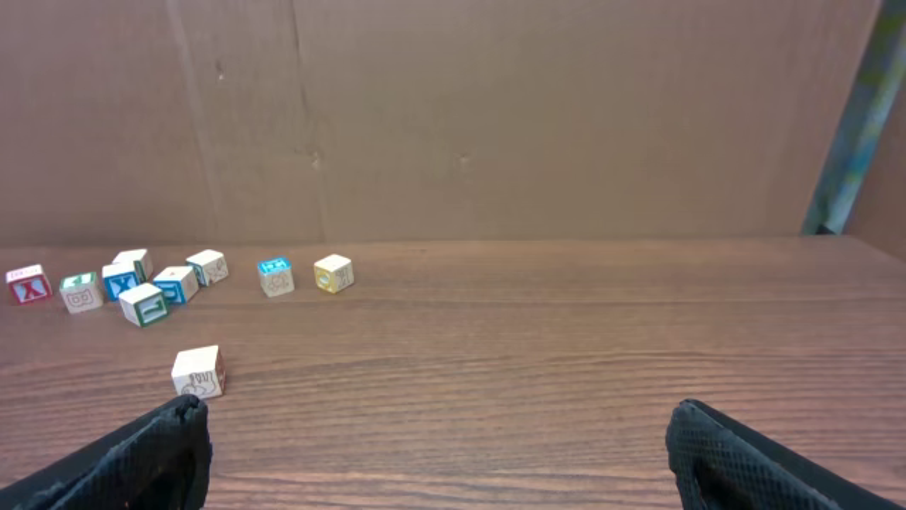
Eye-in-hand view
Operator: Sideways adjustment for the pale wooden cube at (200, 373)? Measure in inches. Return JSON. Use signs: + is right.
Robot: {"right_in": -7.6}
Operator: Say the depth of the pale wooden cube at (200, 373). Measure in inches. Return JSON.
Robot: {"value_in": 13.8}
